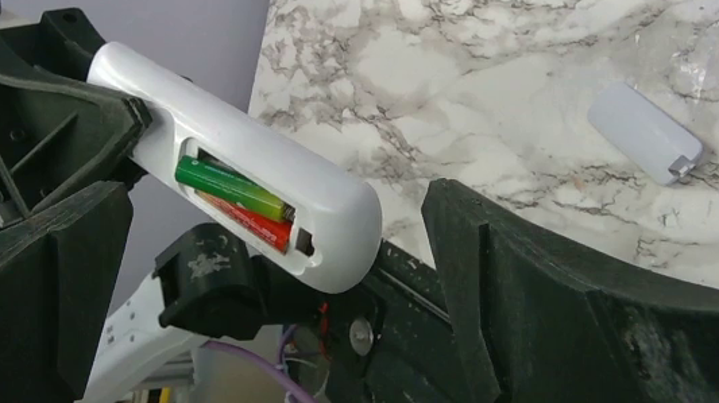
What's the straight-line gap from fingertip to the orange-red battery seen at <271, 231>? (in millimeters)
33
